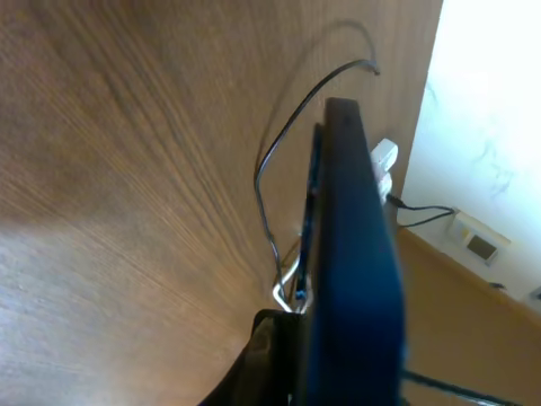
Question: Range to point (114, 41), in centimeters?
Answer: 21.1 cm.

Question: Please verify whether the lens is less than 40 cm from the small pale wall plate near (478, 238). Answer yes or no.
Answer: No.

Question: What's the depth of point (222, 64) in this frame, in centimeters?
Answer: 27.3 cm.

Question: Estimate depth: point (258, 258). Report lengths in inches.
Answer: 19.7 in.

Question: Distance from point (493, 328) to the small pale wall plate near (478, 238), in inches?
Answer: 9.6 in.

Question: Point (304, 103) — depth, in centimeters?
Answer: 36.8 cm.

